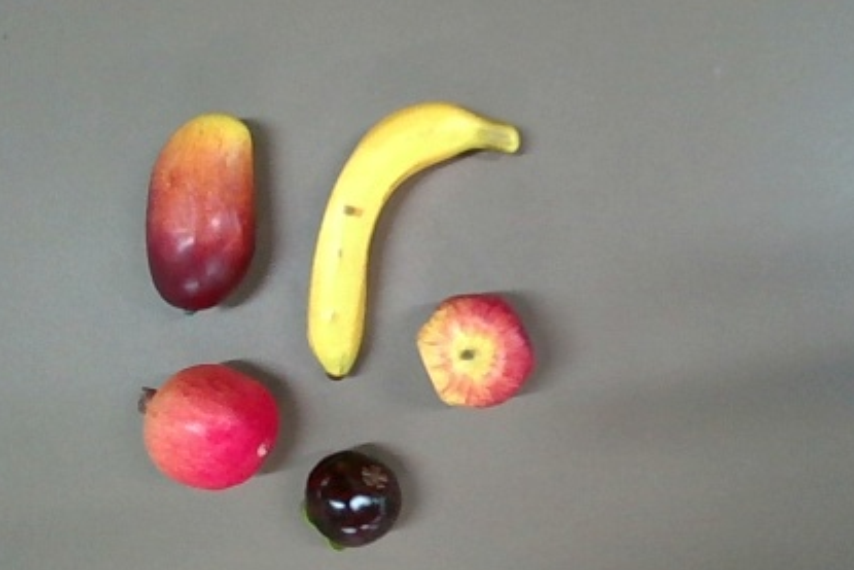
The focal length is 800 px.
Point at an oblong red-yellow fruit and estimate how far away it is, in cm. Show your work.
Location: (200, 186)
Edge pixels: (200, 116), (200, 309)
Apparent span = 309 - 116 = 193 px
Actual span ~ 11.7 cm
Depth = focal length * actual span / apparent span = 800 * 11.7 / 193 = 48.5 cm
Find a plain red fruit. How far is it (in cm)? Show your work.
Location: (210, 420)
Edge pixels: (145, 426), (276, 426)
Apparent span = 276 - 145 = 131 px
Actual span ~ 7.7 cm
Depth = focal length * actual span / apparent span = 800 * 7.7 / 131 = 47.0 cm
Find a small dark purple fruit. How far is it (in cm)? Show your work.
Location: (352, 492)
Edge pixels: (317, 464), (386, 532)
Apparent span = sqrt((386 - 317)**2 + (532 - 464)**2) = 97 px
Actual span ~ 6.0 cm
Depth = focal length * actual span / apparent span = 800 * 6.0 / 97 = 49.5 cm
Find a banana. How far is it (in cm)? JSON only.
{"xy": [420, 134], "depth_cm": 47.6}
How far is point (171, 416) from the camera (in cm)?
47.2
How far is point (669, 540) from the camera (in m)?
0.524
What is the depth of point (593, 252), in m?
0.510
